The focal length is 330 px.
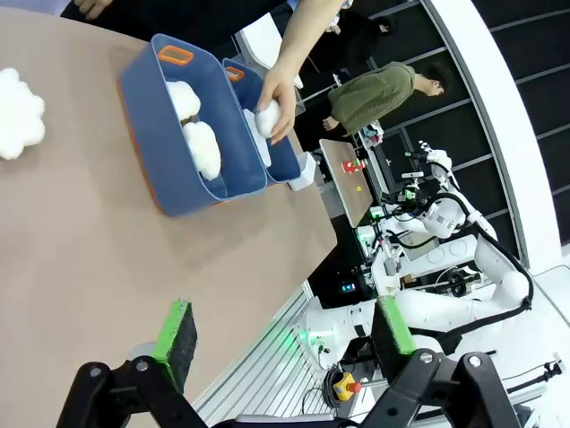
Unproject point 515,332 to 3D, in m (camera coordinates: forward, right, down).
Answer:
(2.732, 2.511, 1.274)

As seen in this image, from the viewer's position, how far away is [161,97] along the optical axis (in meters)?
0.400

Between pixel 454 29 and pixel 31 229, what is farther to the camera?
pixel 454 29

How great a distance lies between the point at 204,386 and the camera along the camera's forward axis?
402 millimetres

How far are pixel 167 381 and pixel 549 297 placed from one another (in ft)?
14.410

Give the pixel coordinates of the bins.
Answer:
[192, 134]

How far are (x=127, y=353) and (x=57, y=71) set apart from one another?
376 millimetres

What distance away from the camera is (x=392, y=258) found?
2496 mm

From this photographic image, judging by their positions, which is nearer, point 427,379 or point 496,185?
point 427,379

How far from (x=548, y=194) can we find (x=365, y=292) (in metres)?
3.092

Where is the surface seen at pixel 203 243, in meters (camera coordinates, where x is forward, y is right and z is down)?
(0.516, -0.132, 0.048)

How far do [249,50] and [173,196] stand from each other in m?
0.906

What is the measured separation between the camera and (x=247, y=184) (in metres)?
0.591

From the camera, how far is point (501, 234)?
12.936 feet

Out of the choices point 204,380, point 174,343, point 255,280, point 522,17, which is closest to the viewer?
point 174,343

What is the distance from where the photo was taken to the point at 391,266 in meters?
2.444

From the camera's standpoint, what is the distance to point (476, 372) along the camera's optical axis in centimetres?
8.4

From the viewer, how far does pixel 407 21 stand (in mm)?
3851
